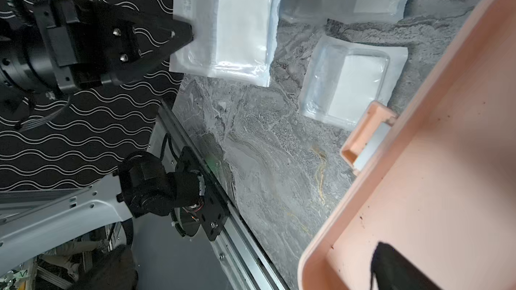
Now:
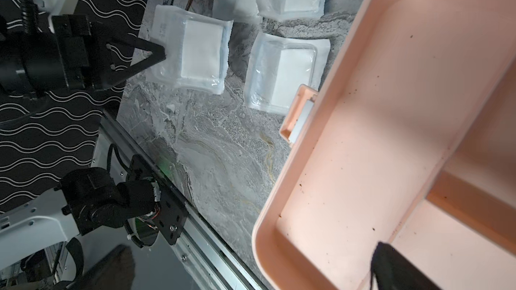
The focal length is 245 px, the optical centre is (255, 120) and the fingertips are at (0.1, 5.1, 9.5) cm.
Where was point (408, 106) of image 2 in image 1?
out of view
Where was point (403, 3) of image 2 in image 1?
out of view
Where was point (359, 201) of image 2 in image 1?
[440, 255]
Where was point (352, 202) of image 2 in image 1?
[430, 255]
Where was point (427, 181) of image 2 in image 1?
out of view
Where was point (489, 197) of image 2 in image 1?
out of view
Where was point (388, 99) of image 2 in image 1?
[497, 134]
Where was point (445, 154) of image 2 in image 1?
out of view
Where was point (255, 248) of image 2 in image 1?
[302, 277]
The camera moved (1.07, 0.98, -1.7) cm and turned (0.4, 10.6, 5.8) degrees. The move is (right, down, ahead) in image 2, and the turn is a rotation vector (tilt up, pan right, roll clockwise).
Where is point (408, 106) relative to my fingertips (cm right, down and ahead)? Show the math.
Same point in image 1: out of view, so can't triangulate
Estimated depth ≈ 15.8 cm
Right of the camera = (x - centre x) * depth / focal length = (408 - 255) * 15.8 / 245 = 9.9 cm
Down from the camera = (y - centre y) * depth / focal length = (106 - 120) * 15.8 / 245 = -0.9 cm
Offset = (right, down, depth) - fingertips = (9.9, -0.9, 15.8) - (0.1, 5.1, 9.5) = (9.8, -6.0, 6.3) cm
Would closing now pinch that exact spot? no
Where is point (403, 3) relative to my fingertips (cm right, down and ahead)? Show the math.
Same point in image 1: out of view, so can't triangulate
Estimated depth ≈ 16.3 cm
Right of the camera ≈ 9.9 cm
Down from the camera ≈ -7.3 cm
Offset = (right, down, depth) - fingertips = (9.9, -7.3, 16.3) - (0.1, 5.1, 9.5) = (9.8, -12.4, 6.8) cm
Would closing now pinch that exact spot? no
